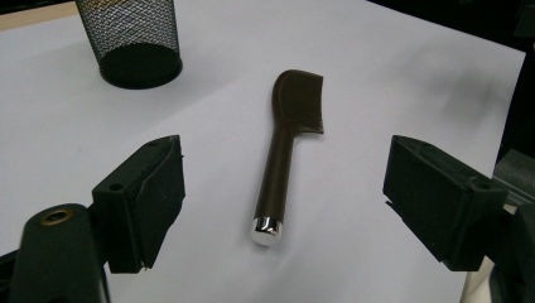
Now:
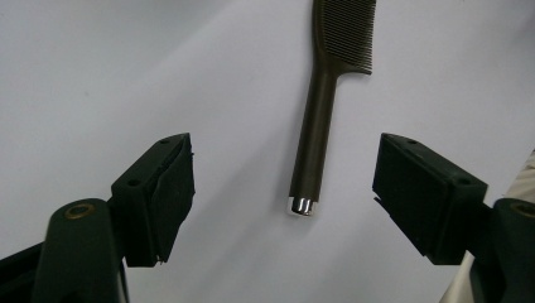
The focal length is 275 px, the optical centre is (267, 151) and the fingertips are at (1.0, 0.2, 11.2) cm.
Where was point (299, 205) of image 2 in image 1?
[264, 224]
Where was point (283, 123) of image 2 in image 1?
[249, 170]
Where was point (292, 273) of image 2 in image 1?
out of view
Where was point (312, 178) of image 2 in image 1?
[275, 198]
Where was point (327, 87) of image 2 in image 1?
[286, 137]
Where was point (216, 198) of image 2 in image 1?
[191, 227]
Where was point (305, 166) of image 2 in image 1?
[268, 190]
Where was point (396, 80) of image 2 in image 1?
[347, 139]
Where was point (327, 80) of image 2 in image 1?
[286, 133]
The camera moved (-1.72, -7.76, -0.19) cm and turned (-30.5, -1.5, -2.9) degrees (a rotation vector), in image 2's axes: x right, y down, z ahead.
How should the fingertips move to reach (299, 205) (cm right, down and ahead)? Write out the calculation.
Match in image 1: (264, 224)
Lens distortion: small
Without the rotation = (264, 224) rotated by (30.5, 1.5, 2.9) degrees = (271, 74)
Shift in y = 74 - 205 = -131 px
Pixels from centre = 74 - 151 = -77 px
Depth = (focal length × move down - pixels from centre × move ahead) / shift = (275 × (-7.76) - (-77) × (-0.19)) / (-131) = (-2134 - 14.63) / (-131) = -2148.63 / (-131) = 16.4 cm
Right of the camera = (x - centre x) × depth / focal length = (299 - 267) × 16.4 / 275 = 1.9 cm
Down from the camera = (y - centre y) × depth / focal length = (205 - 151) × 16.4 / 275 = 3.2 cm
Offset = (right, down, depth) - fingertips = (1.9, 3.2, 16.4) - (1.0, 0.2, 11.2) = (0.9, 3.0, 5.2) cm
Would closing now pinch that exact spot? no
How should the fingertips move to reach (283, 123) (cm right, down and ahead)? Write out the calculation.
Match in image 1: (249, 170)
Lens distortion: small
Without the rotation = (249, 170) rotated by (30.5, 1.5, 2.9) degrees = (258, 13)
Shift in y = 13 - 123 = -110 px
Pixels from centre = 13 - 151 = -138 px
Depth = (focal length × move down - pixels from centre × move ahead) / shift = (275 × (-7.76) - (-138) × (-0.19)) / (-110) = (-2134 - 26.22) / (-110) = -2160.22 / (-110) = 19.6 cm
Right of the camera = (x - centre x) × depth / focal length = (283 - 267) × 19.6 / 275 = 1.1 cm
Down from the camera = (y - centre y) × depth / focal length = (123 - 151) × 19.6 / 275 = -2.0 cm
Offset = (right, down, depth) - fingertips = (1.1, -2.0, 19.6) - (1.0, 0.2, 11.2) = (0.1, -2.2, 8.4) cm
Would closing now pinch that exact spot? no
